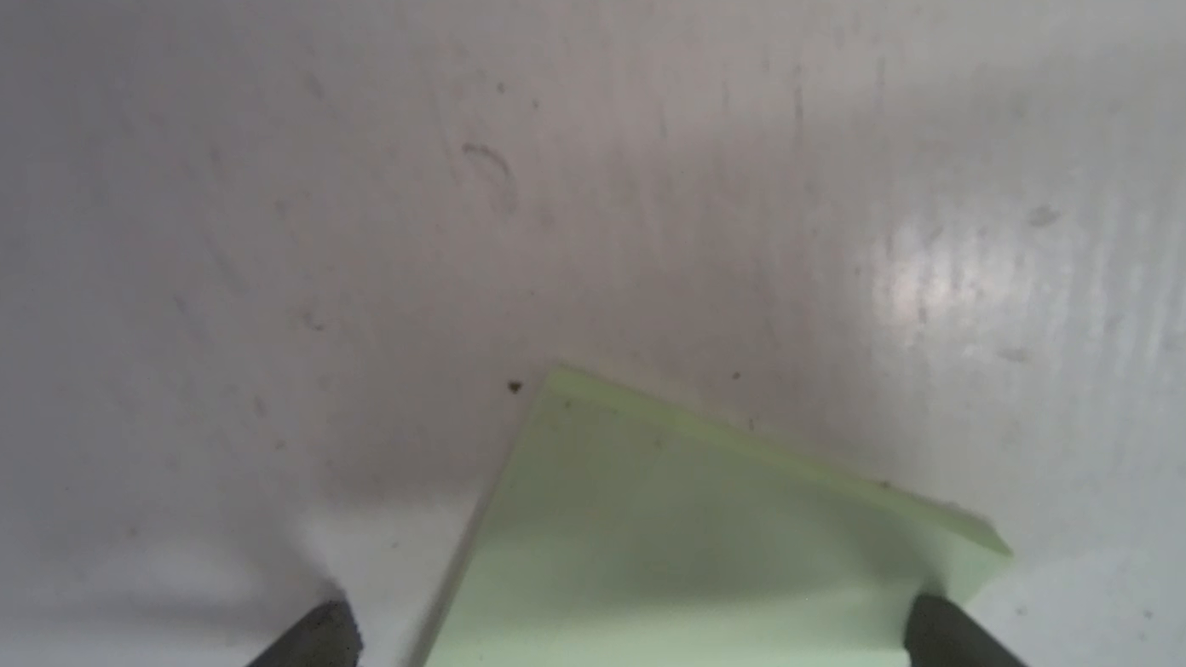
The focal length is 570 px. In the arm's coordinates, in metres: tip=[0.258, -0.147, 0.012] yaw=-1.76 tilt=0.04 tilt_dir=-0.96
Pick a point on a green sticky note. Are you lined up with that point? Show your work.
Green sticky note: pixel (691, 579)
Where the gripper would land: (597, 604)
Error right in the picture ≈ 0.015 m
Error up in the picture ≈ 0.009 m
Picture right, in the arm's axes = (cos(yaw), sin(yaw)) = (cos(-1.76), sin(-1.76)) = (-0.188, -0.982)
Picture up, in the arm's axes = (-sin(yaw), cos(yaw)) = (0.982, -0.188)
Move = error right · picture right + error up · picture up = 0.015 · (-0.188, -0.982) + 0.009 · (0.982, -0.188) = (0.006, -0.016) m
Goal = tip + move = (0.258, -0.147) + (0.006, -0.016) = (0.264, -0.163) m
Distance to move = √(0.006² + (-0.016)²) = 0.017 m
Lined up (within 0.02 m)? 0.017 < 0.02, so yes
